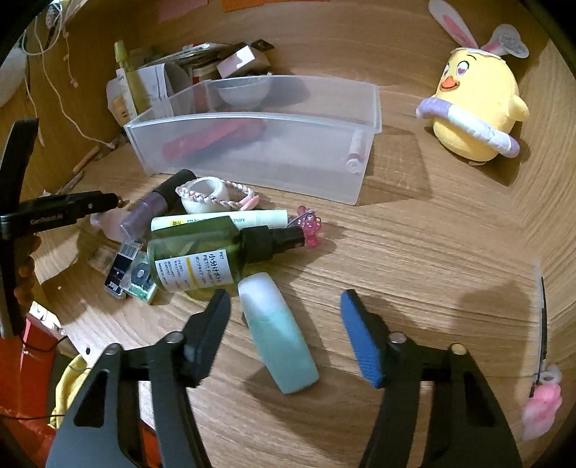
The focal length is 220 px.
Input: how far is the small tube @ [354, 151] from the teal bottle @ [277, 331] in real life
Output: Taking depth into account, the teal bottle @ [277, 331] and the small tube @ [354, 151] are 12.4 cm apart.
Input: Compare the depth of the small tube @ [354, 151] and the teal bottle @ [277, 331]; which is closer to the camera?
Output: Weighing the small tube @ [354, 151] against the teal bottle @ [277, 331] for camera distance, the nearer is the teal bottle.
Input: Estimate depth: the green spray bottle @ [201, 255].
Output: The green spray bottle @ [201, 255] is at a depth of 11.3 cm.
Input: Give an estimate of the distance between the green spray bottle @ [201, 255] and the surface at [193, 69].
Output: The green spray bottle @ [201, 255] and the surface at [193, 69] are 36.6 cm apart.
